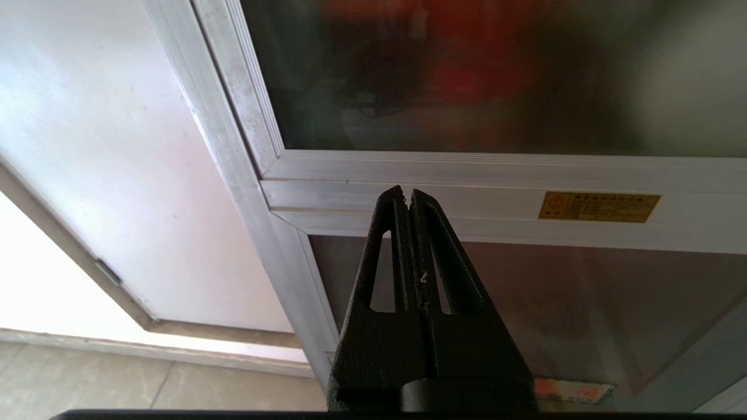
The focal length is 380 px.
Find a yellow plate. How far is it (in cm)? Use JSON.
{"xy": [598, 206], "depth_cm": 31.2}
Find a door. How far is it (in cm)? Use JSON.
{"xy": [467, 75], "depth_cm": 26.0}
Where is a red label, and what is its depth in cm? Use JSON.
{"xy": [575, 389], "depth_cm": 58.0}
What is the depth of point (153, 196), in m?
0.73
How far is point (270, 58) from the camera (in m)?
0.27
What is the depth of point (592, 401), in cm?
60.5
